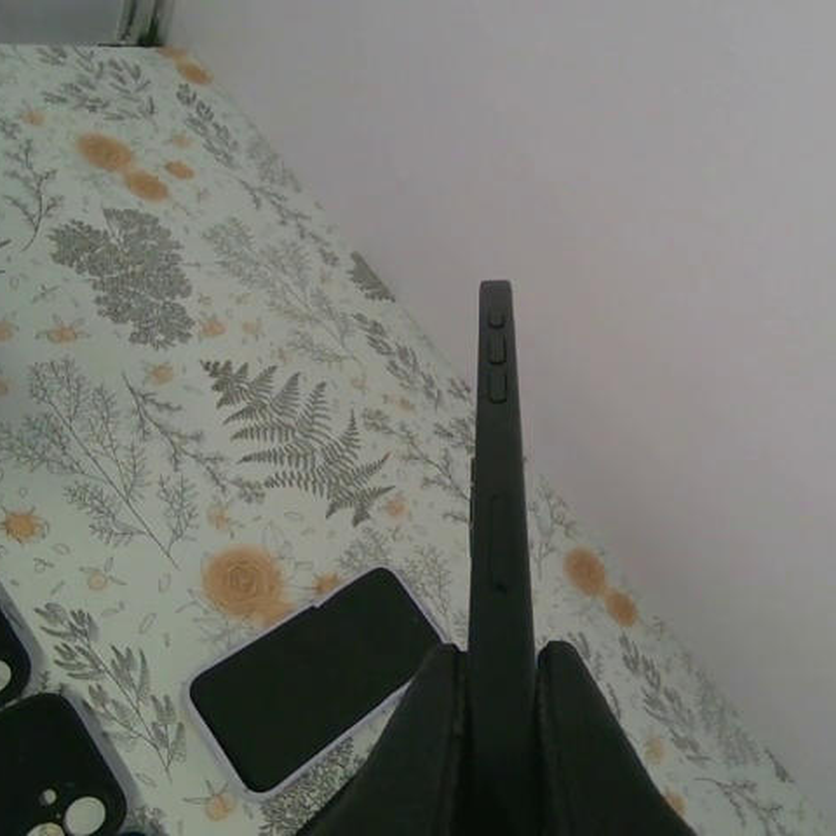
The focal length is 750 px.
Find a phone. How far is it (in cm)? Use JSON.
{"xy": [284, 697], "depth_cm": 40.4}
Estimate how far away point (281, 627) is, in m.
0.425
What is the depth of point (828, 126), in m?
0.412
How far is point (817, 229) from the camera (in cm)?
43.4
